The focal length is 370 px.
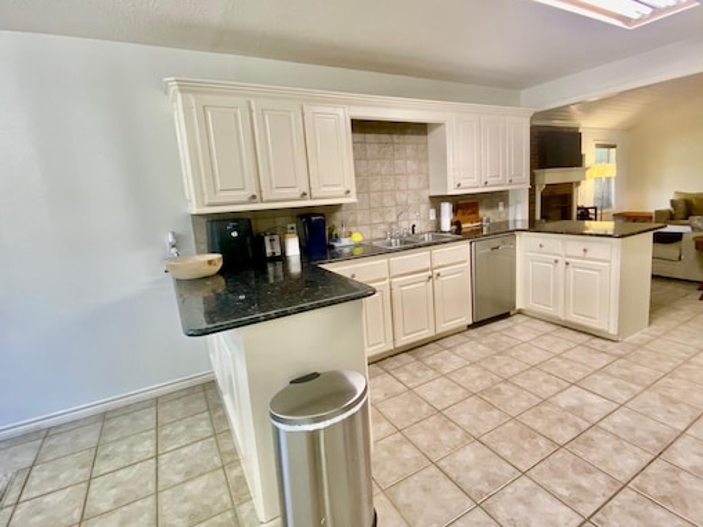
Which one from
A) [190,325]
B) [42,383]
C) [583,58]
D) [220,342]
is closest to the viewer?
[190,325]

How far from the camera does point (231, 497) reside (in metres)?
1.87

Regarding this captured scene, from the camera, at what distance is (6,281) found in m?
2.42

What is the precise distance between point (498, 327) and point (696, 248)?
2660 mm

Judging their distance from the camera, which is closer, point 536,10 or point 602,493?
point 602,493

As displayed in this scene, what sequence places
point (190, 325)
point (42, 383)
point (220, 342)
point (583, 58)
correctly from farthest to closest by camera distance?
point (583, 58) > point (42, 383) > point (220, 342) > point (190, 325)

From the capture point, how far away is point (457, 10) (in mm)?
2125

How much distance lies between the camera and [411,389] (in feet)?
8.66

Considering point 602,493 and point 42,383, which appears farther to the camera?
point 42,383

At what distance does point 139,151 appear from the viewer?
2591 mm

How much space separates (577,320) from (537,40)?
2.38 meters

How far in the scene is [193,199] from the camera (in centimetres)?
251

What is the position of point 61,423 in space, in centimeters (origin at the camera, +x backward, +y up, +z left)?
(-264, -106, 192)

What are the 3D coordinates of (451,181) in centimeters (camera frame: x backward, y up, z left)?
(-349, 79, -98)

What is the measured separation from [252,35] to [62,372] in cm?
255

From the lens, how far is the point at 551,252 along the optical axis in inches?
134

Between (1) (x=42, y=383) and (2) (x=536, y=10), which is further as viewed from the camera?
(1) (x=42, y=383)

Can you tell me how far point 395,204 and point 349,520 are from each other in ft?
8.81

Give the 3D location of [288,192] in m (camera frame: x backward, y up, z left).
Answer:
(-2.72, 0.52, 0.45)

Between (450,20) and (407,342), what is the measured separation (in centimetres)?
240

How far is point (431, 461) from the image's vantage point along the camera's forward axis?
194cm

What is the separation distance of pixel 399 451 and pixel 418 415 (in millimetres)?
344

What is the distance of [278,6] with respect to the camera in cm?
203
